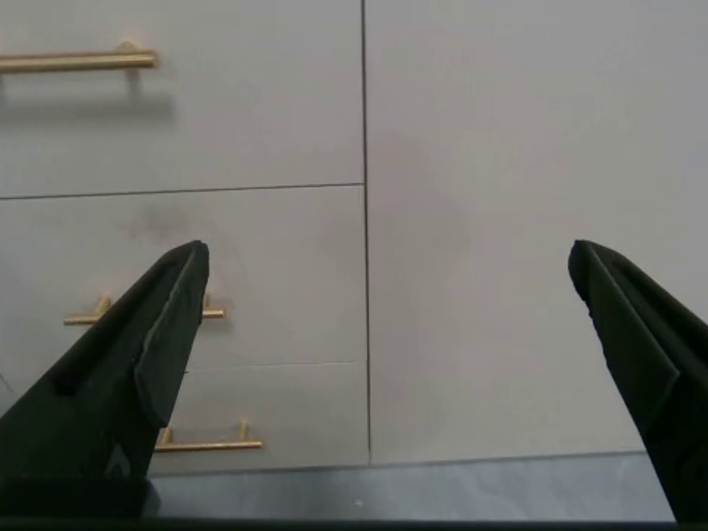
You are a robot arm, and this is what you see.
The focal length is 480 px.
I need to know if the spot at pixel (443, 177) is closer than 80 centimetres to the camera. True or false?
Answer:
true
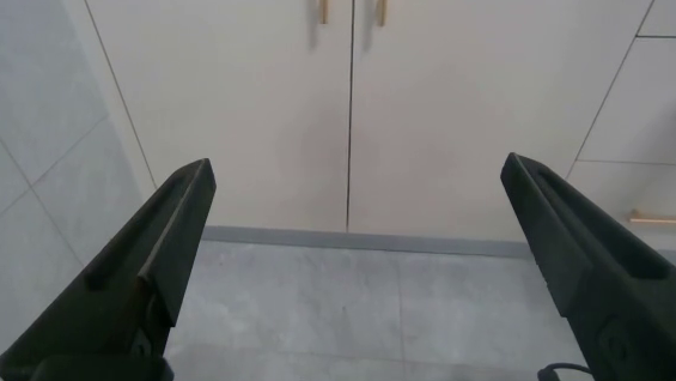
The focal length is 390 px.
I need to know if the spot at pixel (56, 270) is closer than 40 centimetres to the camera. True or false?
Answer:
false
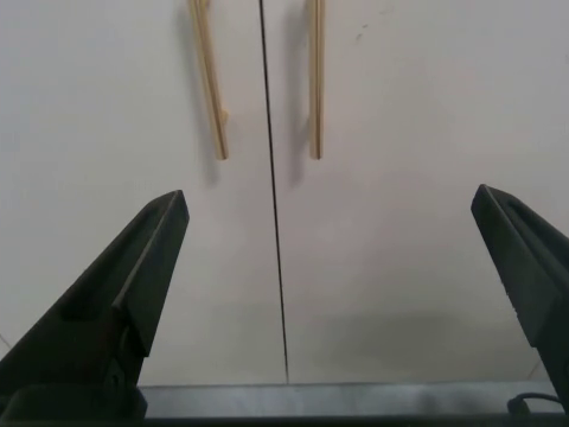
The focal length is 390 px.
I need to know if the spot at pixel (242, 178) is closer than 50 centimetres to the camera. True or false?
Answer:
true
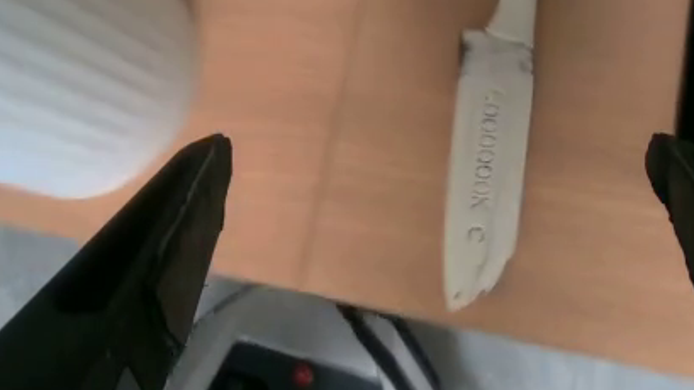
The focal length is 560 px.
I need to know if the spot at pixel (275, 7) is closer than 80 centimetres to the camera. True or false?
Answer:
true
